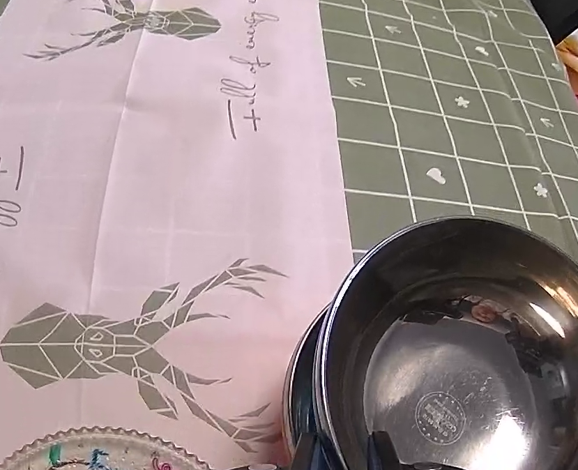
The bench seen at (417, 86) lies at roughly 43 cm from the camera.
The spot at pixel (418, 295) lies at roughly 20 cm from the camera.
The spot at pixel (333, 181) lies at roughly 35 cm from the camera.
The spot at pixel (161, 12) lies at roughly 42 cm from the camera.
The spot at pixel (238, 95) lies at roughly 38 cm from the camera.
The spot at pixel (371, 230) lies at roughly 33 cm from the camera.
